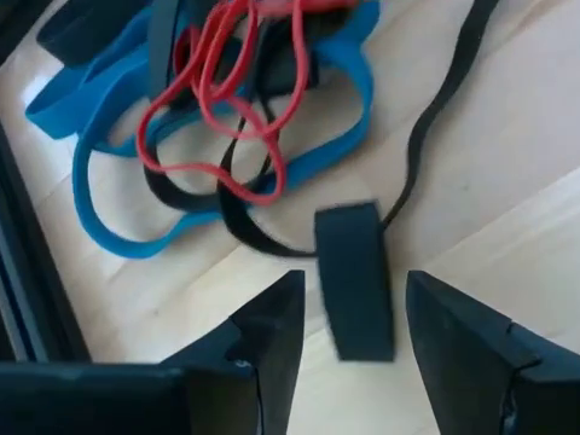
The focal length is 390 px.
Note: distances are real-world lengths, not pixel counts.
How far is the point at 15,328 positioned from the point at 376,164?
178 millimetres

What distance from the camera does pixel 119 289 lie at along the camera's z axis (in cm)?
19.0

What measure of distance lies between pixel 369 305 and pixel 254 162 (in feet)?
0.26

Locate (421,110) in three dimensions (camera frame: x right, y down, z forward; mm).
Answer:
(47, -38, 137)

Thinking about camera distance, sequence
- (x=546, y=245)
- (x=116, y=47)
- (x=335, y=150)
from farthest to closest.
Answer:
(x=116, y=47) > (x=335, y=150) > (x=546, y=245)

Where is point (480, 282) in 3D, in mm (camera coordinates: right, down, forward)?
(63, 21, 126)

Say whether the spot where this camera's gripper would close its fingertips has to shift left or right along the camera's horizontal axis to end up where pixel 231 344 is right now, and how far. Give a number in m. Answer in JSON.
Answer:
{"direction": "left", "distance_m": 0.025}

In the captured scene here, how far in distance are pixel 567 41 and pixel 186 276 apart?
0.17 metres

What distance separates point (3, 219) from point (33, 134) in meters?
0.05

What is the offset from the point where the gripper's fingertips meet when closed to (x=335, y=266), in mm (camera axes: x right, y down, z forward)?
(-2, -5, 9)

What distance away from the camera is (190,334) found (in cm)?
17.2

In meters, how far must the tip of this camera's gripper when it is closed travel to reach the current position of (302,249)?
0.05

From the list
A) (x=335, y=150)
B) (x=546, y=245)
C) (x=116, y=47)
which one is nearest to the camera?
(x=546, y=245)

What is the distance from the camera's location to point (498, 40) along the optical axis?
12.8 cm

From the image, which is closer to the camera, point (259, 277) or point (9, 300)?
point (259, 277)

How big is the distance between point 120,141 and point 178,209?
58 millimetres

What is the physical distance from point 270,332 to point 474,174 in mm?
95

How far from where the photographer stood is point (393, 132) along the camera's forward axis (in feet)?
0.46

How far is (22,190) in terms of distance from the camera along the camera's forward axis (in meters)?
0.22

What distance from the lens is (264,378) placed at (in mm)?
65

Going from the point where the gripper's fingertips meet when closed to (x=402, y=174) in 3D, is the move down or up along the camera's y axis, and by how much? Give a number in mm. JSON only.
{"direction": "up", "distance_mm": 35}

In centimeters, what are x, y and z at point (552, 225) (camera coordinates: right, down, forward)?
(8.3, 0.2, 11.8)

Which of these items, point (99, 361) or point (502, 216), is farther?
point (99, 361)

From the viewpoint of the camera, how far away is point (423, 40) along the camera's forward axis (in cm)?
13.9

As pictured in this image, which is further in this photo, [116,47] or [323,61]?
[116,47]

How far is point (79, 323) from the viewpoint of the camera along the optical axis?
0.20 meters

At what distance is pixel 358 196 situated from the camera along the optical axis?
145 mm
